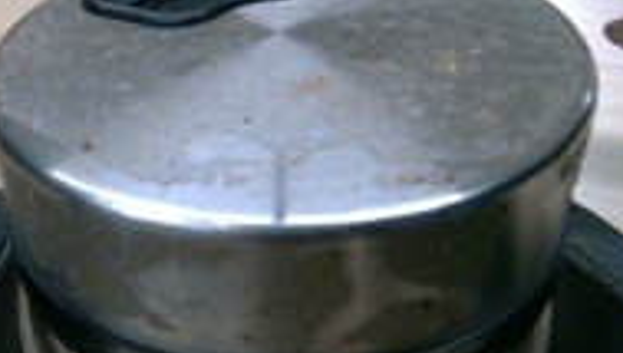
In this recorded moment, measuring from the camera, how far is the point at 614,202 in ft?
0.839

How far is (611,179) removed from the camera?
0.267 metres

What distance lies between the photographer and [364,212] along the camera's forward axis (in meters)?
0.042

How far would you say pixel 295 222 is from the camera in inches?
1.61
